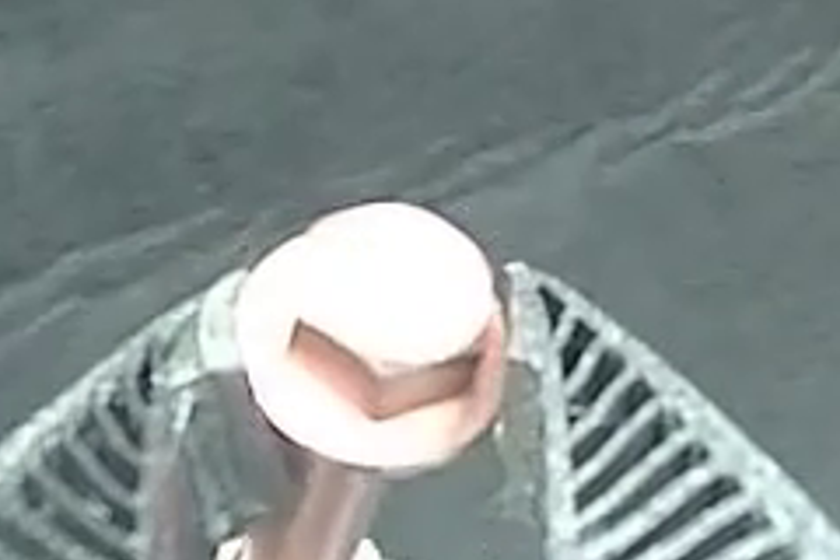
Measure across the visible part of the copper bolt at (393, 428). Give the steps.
Actual span ≈ 1.6 cm
Edges: (270, 424), (483, 432)
Span in pixels = √((483 − 270)² + (432 − 424)²) = 213 px
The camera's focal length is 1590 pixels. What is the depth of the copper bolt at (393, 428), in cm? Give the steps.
Depth = focal length × actual span / span in pixels = 1590 × 1.6 / 213 = 11.9 cm
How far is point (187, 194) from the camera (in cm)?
26.7
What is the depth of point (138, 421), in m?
0.108
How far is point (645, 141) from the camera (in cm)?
29.6
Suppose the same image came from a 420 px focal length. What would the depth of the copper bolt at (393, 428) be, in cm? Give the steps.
Depth = focal length × actual span / span in pixels = 420 × 1.6 / 213 = 3.2 cm
